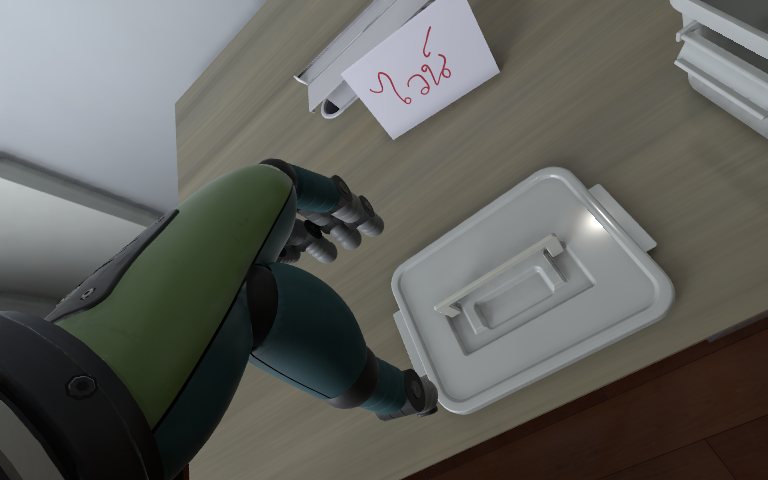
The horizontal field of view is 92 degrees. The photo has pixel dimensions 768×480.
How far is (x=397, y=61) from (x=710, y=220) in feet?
1.280

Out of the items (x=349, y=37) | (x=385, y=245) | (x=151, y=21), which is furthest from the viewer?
(x=151, y=21)

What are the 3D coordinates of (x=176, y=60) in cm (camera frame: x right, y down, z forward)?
(-66.8, -57.8, 118.9)

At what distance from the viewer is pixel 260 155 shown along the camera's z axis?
789mm

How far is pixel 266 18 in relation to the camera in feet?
3.294

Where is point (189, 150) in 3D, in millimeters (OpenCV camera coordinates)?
(-525, -241, 996)

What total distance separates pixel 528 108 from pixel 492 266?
21.4 centimetres

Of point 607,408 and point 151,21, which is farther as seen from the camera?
point 151,21

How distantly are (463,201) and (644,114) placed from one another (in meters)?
0.211

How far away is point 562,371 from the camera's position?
1.171 feet

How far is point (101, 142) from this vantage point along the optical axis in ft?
4.294

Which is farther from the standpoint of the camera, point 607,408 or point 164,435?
point 607,408

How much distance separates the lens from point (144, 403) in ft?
0.211

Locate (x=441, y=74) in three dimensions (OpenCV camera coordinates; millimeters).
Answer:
(80, -230, 513)

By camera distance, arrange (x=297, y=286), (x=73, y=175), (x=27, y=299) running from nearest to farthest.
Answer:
(x=297, y=286) < (x=73, y=175) < (x=27, y=299)

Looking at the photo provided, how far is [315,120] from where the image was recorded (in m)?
0.721

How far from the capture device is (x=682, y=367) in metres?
0.877

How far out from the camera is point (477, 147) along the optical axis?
495mm

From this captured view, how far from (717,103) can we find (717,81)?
9.1 cm

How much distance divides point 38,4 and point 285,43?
0.696m

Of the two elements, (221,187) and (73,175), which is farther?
(73,175)

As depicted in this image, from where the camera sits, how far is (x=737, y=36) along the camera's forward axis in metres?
0.266

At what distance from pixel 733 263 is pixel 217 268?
0.407 meters
